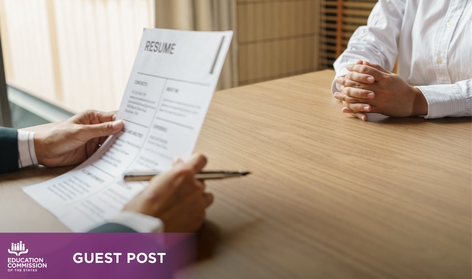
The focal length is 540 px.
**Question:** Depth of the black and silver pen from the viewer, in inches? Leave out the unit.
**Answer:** 22.6

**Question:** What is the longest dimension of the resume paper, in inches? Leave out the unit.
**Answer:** 11.0

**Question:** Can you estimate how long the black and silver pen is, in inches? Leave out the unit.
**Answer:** 5.3

